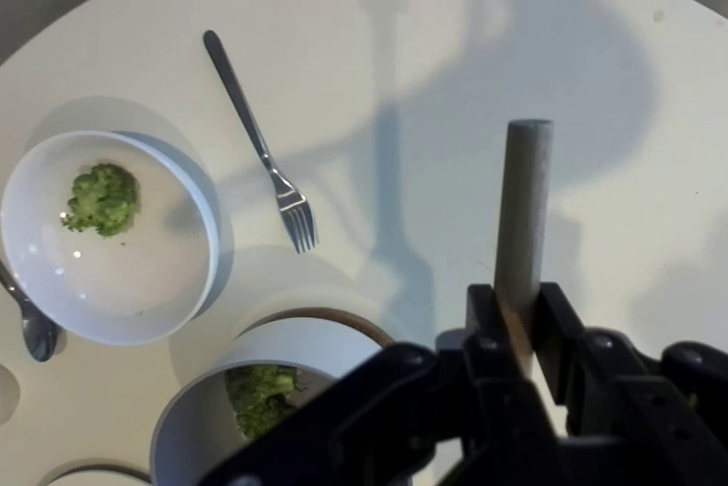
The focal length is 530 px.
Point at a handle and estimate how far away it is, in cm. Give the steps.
Location: (210, 38)
Edges: (207, 30), (270, 173)
Apparent size = sqrt((270 - 207)**2 + (173 - 30)**2) = 156 px
Real size ~ 12.3 cm
Depth = focal length * real size / apparent size = 530 * 12.3 / 156 = 41.8 cm
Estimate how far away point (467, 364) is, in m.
0.120
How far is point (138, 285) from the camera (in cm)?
48.5
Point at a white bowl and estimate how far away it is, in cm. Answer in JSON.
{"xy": [120, 285], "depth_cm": 48.5}
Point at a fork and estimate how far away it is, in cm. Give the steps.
Location: (297, 216)
Edges: (216, 34), (311, 248)
Apparent size = sqrt((311 - 216)**2 + (248 - 34)**2) = 234 px
Real size ~ 19.2 cm
Depth = focal length * real size / apparent size = 530 * 19.2 / 234 = 43.5 cm
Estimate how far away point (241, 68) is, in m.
0.440
